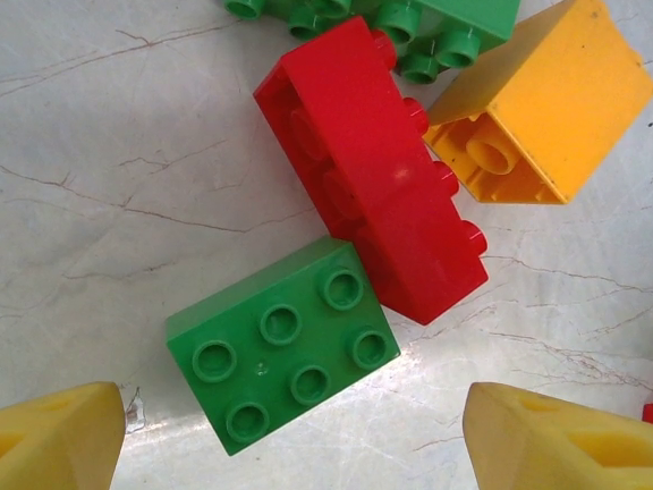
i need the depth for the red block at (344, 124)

88 mm

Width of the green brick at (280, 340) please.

33 mm

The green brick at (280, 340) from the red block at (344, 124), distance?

47 mm

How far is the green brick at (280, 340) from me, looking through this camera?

97 mm

